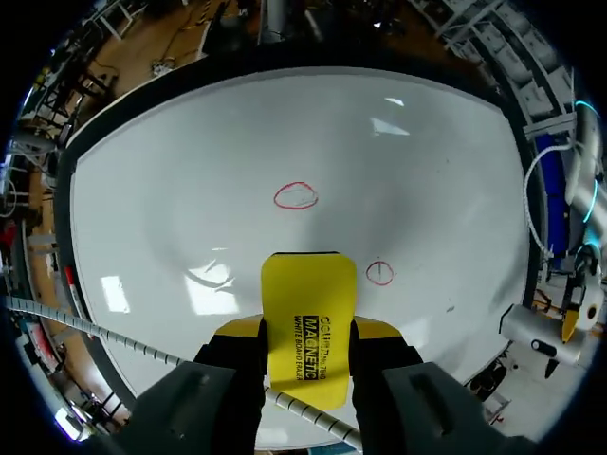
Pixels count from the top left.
Input: How far is the small red circle at x=379, y=273 from me, looking through this camera? A rough figure will do. Spell it out.
Output: one hundred ninety-six millimetres
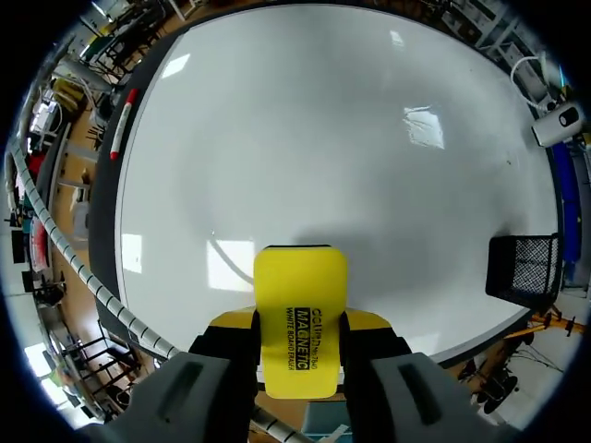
Input: How far is pixel x=313, y=256 from me, looking through this camera? A rough figure will do. Spell it out.
Output: ninety-three millimetres
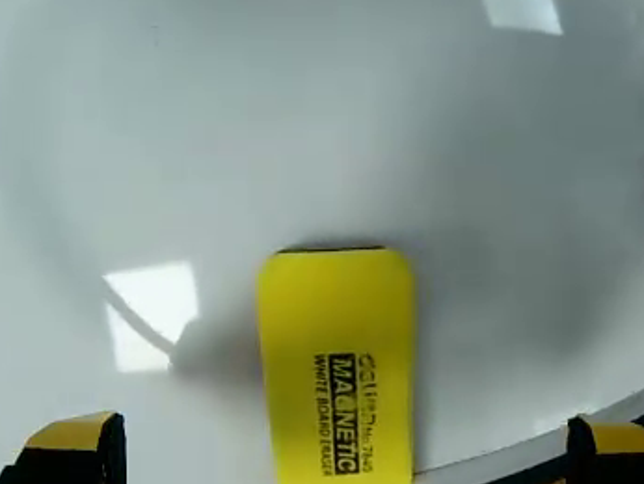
Input: How far is the eraser at x=337, y=414 from me, looking through this camera? A rough figure will do. Spell it out.
Output: one hundred eighteen millimetres
